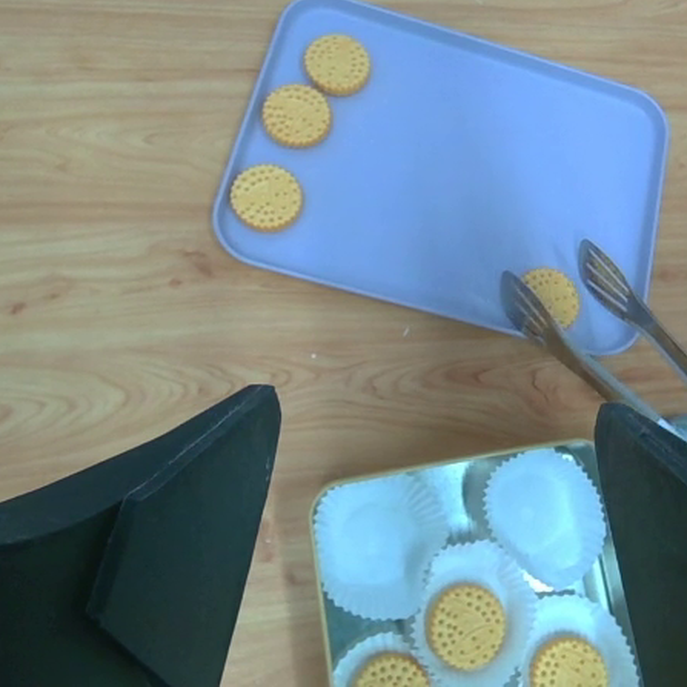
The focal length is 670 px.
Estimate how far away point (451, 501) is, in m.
0.414
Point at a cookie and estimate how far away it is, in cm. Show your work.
Pixel: (337, 60)
Endpoints: (303, 64), (369, 64)
Size in the image = 369 - 303 = 66 px
Physical size ~ 4.8 cm
Distance = focal length * physical size / size in the image = 670 * 4.8 / 66 = 48.7 cm
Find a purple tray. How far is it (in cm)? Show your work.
Pixel: (486, 160)
Endpoints: (246, 117), (656, 227)
Size in the image = sqrt((656 - 246)**2 + (227 - 117)**2) = 424 px
Physical size ~ 31.2 cm
Distance = focal length * physical size / size in the image = 670 * 31.2 / 424 = 49.3 cm
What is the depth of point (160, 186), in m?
0.449
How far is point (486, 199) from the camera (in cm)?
48.8
